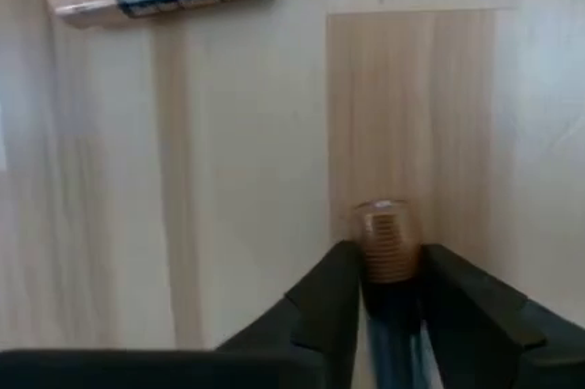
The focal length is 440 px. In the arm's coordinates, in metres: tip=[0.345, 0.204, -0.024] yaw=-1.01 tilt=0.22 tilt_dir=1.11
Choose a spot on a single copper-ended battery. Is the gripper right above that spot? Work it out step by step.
Single copper-ended battery: at (387, 290)
Spot straight below the gripper: (392, 261)
Offset right in the image ≈ 0.000 m
Offset up in the image ≈ 0.005 m (measured in the arm's xy plane; from this camera angle, the point appears below the landing spot)
Image right, in the arm's axes = (cos(yaw), sin(yaw)) = (cos(-1.01), sin(-1.01)) = (0.532, -0.847)
Image up, in the arm's axes = (-sin(yaw), cos(yaw)) = (0.847, 0.532)
Move = offset right * image right + offset up * image up = 0.000 * (0.532, -0.847) + 0.005 * (0.847, 0.532) = (0.004, 0.003) m
New position = tip + move = (0.345, 0.204) + (0.004, 0.003) = (0.349, 0.207) m
Length of the move = sqrt(0.004^2 + 0.003^2) = 0.005 m
Lined up (within 0.02 m)? 0.005 < 0.02, so yes
